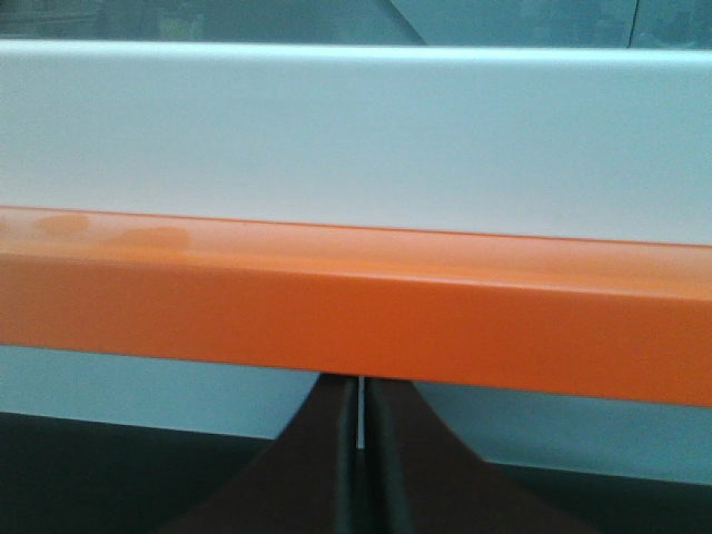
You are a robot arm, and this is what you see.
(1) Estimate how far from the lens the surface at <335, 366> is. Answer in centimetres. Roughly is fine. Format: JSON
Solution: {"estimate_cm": 10}
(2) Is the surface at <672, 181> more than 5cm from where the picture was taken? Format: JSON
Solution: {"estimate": true}
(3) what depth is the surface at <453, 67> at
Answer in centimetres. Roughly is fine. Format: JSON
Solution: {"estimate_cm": 11}
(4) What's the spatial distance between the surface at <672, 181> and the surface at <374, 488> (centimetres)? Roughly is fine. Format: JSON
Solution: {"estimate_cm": 8}
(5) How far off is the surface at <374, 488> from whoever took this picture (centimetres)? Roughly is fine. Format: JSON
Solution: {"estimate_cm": 8}
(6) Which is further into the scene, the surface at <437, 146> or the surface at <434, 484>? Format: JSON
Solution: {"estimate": "surface at <437, 146>"}
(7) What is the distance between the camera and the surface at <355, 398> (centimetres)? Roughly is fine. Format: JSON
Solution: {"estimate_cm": 10}
